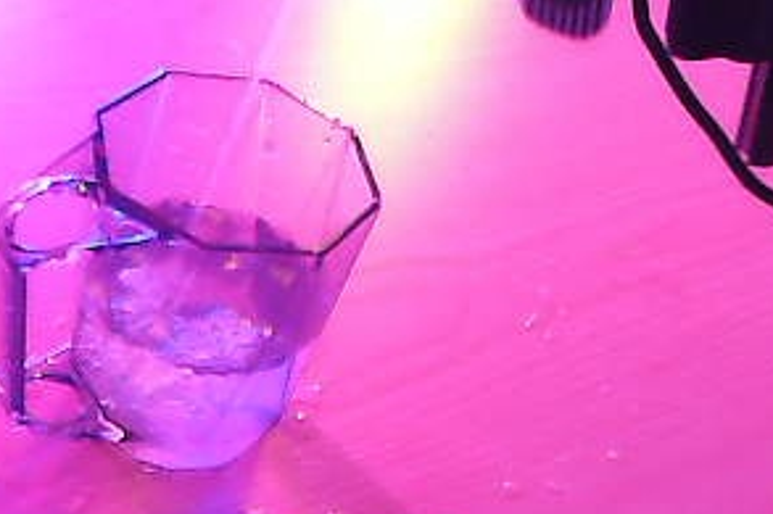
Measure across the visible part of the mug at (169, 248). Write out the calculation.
True size ≈ 12.3 cm
Edge pixels: (81, 432), (253, 76)
Apparent size = √((253 − 81)² + (432 − 76)²) = 395 px
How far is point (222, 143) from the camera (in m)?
0.373
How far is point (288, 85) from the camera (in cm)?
55.9
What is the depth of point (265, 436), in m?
0.392
